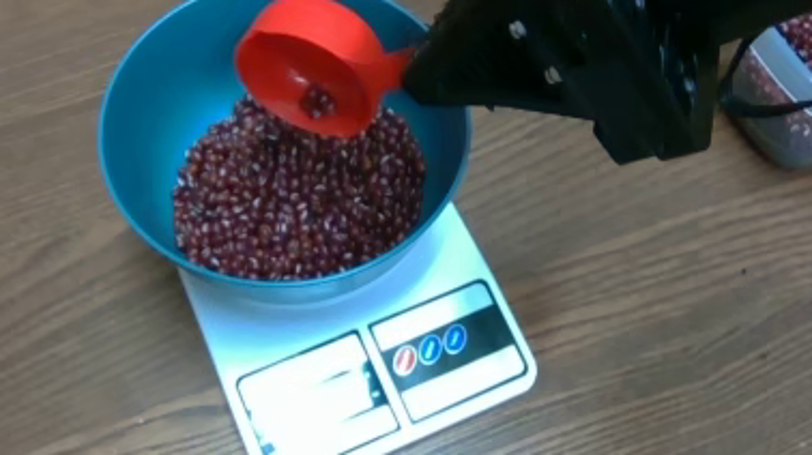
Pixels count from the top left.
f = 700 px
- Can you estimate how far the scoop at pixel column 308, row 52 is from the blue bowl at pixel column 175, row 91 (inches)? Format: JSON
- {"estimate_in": 4.3}
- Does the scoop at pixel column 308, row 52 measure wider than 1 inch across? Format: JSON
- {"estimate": true}
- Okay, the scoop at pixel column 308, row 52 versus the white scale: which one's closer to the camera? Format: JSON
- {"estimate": "scoop"}
